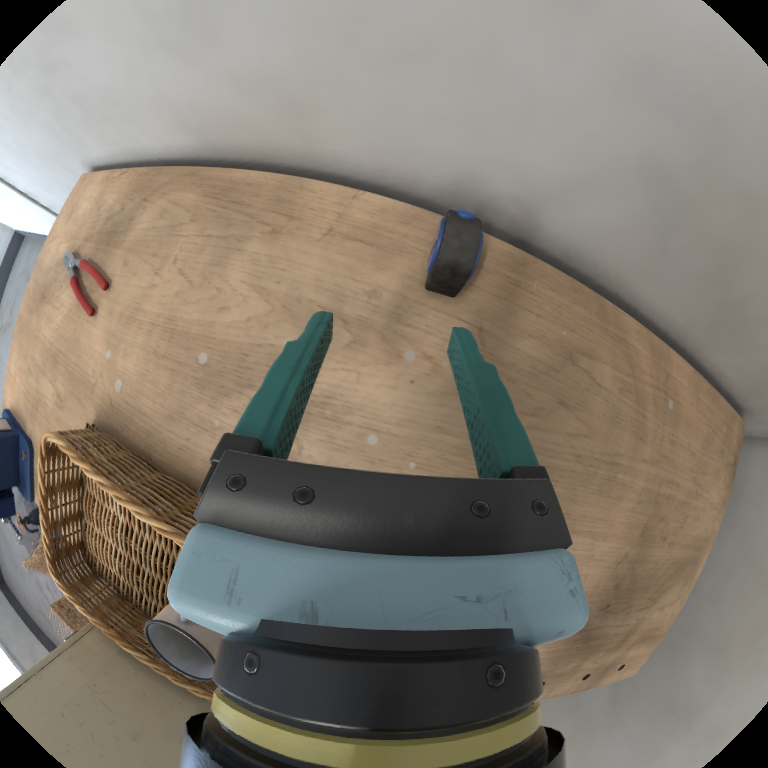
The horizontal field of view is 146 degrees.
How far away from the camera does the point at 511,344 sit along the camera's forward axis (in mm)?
281

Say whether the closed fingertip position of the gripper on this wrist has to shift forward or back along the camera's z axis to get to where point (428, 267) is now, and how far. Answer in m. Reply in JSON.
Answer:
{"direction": "forward", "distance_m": 0.081}

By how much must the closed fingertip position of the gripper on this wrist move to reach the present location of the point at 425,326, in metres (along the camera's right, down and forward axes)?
(0.035, -0.025, 0.113)

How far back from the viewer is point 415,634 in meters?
0.030

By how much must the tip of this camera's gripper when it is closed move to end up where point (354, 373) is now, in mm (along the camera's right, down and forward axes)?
(-31, 19, 108)

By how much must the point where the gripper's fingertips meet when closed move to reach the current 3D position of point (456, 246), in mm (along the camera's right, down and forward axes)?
(54, -81, 53)

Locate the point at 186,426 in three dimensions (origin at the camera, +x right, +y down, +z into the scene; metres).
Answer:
(-0.206, 0.044, 0.265)

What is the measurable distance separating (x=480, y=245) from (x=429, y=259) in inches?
2.02

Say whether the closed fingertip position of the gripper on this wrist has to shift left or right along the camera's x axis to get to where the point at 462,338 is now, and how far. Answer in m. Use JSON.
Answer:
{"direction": "right", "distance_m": 0.036}

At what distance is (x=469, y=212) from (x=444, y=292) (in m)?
0.079

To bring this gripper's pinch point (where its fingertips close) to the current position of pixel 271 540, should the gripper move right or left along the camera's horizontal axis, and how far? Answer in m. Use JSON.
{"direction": "left", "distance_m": 0.025}

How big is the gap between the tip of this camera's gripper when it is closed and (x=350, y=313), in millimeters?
122

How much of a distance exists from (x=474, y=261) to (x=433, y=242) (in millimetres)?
45

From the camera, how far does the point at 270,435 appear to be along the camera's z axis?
8.3 centimetres

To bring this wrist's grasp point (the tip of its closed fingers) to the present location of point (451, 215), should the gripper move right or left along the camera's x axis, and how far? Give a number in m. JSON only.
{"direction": "right", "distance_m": 0.051}

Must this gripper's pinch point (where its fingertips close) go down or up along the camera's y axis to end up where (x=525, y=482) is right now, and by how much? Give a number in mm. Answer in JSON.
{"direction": "down", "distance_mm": 53}

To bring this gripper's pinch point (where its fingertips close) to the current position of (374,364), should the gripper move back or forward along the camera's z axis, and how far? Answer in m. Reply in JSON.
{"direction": "forward", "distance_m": 0.109}

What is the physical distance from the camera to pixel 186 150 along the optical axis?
0.264 m

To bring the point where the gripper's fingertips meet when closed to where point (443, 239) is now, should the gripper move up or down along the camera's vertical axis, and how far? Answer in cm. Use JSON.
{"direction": "up", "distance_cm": 8.6}

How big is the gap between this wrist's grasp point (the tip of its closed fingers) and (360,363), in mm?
112
